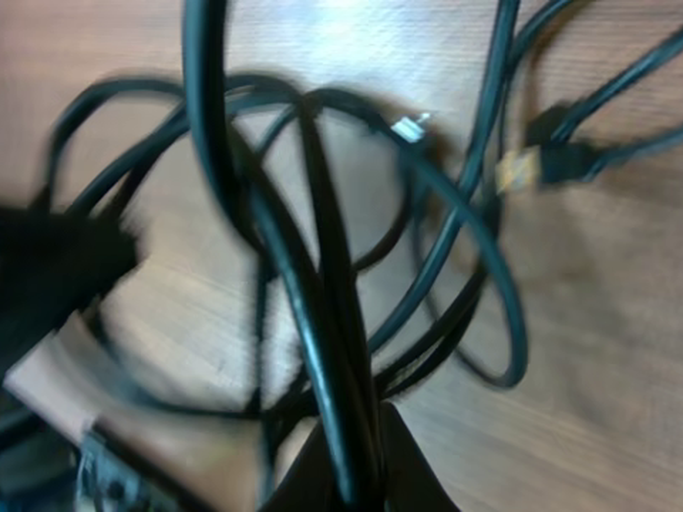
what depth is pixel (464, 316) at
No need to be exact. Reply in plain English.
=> Its depth is about 24 centimeters.
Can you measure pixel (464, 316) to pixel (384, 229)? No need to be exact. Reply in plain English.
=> It's about 6 centimeters.
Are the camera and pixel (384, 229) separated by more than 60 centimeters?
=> No
